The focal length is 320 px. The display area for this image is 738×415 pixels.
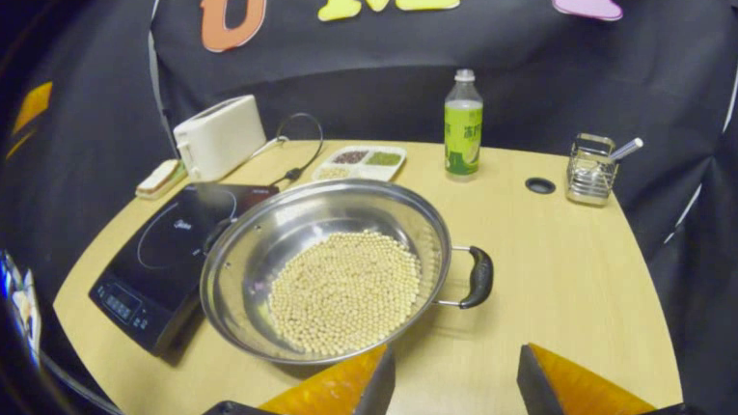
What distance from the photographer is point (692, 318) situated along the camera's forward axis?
0.440m

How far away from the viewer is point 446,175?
0.558m

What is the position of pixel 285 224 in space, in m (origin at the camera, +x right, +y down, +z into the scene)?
(-0.117, 0.024, 0.416)

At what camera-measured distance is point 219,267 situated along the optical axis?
0.337m

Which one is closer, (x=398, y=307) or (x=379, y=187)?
(x=398, y=307)

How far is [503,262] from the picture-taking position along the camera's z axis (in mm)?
348

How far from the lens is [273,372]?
26.9 cm

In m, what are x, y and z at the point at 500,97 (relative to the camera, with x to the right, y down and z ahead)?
(0.296, -0.309, 0.654)

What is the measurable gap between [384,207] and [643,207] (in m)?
0.799

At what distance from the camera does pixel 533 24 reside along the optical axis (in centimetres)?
52.3

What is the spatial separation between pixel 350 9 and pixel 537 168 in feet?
2.123

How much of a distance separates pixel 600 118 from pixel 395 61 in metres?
0.536

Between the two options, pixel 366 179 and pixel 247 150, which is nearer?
pixel 366 179

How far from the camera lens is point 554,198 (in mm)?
448

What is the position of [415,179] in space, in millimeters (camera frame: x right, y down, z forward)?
(84, -60, 563)

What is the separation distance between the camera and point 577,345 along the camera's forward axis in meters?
0.225

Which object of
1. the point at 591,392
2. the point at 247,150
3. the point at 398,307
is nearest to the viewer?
the point at 591,392

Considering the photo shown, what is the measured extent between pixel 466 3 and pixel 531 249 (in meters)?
0.648

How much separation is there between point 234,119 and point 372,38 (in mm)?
400

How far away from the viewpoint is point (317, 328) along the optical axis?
0.311 meters

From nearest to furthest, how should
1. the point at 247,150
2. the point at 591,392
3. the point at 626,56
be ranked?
the point at 591,392, the point at 626,56, the point at 247,150

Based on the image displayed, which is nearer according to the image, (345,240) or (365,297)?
(365,297)

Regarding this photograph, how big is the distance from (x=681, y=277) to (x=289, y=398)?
3.455ft
